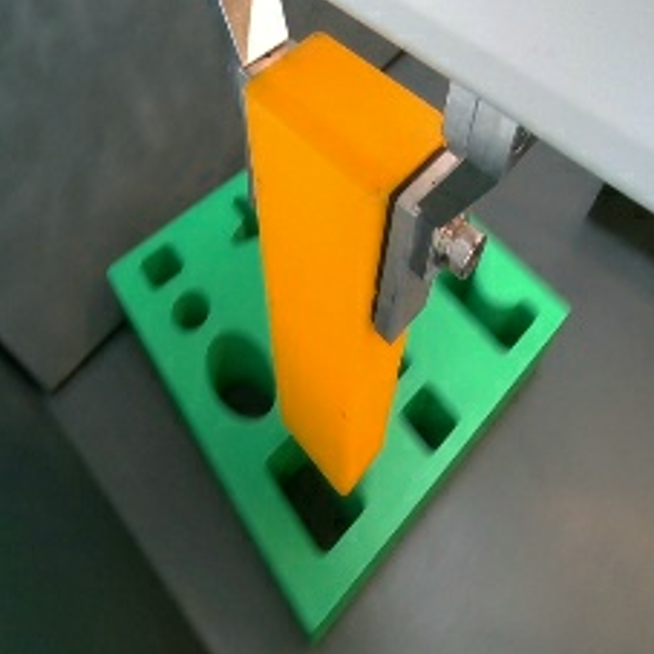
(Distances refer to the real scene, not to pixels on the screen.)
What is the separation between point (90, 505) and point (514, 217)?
38.0 centimetres

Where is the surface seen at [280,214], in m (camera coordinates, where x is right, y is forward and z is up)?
(-0.014, 0.140, 0.026)

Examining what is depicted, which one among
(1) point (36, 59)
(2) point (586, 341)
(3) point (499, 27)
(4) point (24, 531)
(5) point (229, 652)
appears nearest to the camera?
(3) point (499, 27)

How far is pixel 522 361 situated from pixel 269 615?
0.643ft

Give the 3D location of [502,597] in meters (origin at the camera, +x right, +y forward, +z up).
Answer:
(0.106, 0.274, -0.123)

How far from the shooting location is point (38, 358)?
313mm

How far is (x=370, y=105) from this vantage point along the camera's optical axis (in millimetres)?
121

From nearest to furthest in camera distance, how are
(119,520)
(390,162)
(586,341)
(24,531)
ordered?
(390,162), (24,531), (119,520), (586,341)

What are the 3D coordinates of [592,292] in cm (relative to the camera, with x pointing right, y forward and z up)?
(21.7, 38.0, 2.1)

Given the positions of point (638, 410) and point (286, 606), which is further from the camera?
point (638, 410)

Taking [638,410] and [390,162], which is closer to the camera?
[390,162]

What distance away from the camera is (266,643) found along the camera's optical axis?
0.845 feet

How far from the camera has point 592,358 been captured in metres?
0.351

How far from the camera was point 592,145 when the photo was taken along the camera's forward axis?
68 mm

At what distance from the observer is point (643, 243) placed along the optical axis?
1.311 ft

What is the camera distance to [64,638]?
6.48 inches

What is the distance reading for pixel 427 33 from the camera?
7.7cm

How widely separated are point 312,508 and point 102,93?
0.277 meters

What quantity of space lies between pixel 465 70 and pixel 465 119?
0.056 ft

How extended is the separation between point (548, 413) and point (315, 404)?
21.5 centimetres

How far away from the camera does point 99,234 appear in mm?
336

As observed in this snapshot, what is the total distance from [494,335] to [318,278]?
0.740 ft

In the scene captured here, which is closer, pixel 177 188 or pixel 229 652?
pixel 229 652
